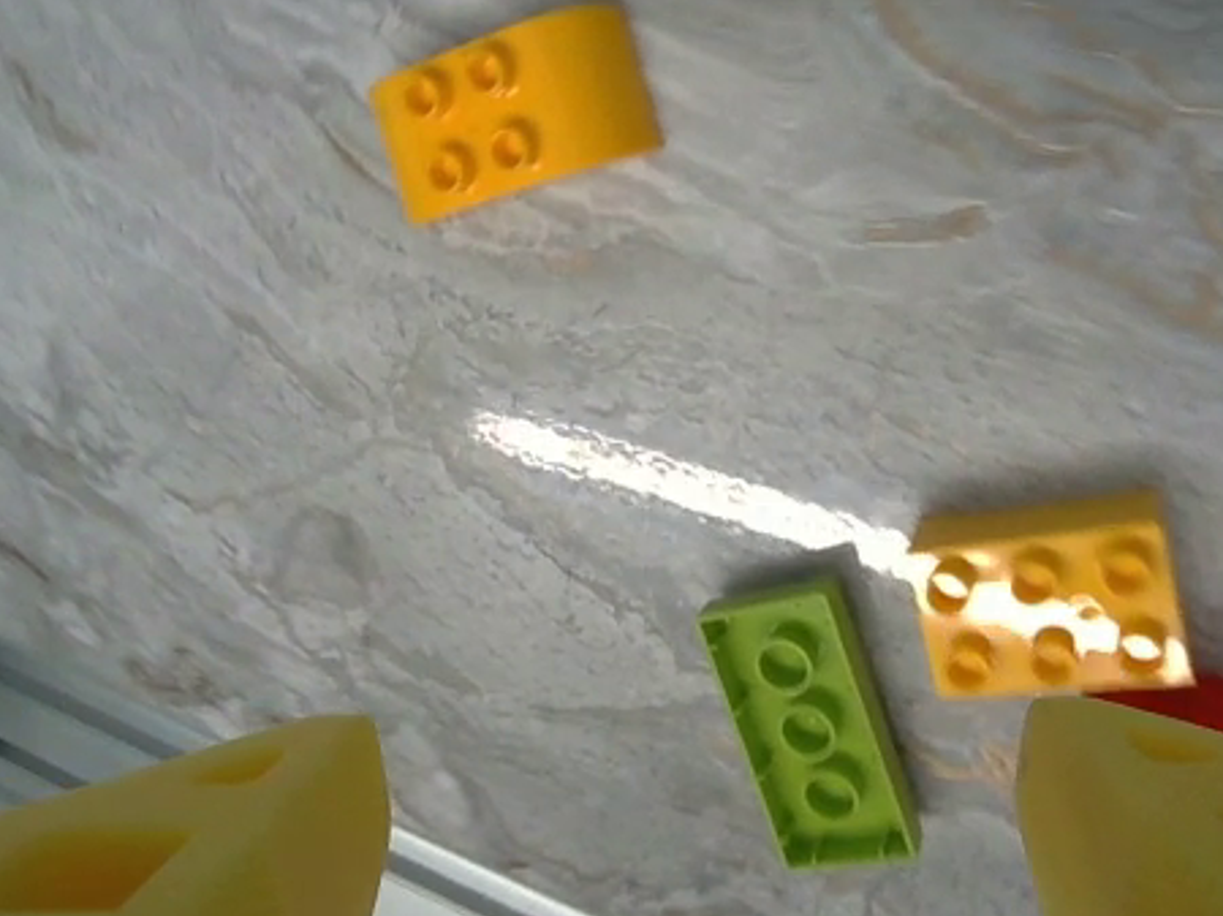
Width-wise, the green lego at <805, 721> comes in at three centimetres.
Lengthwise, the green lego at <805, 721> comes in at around seven centimetres.
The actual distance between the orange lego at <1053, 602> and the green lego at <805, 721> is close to seven centimetres.
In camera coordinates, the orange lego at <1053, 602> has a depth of twenty centimetres.
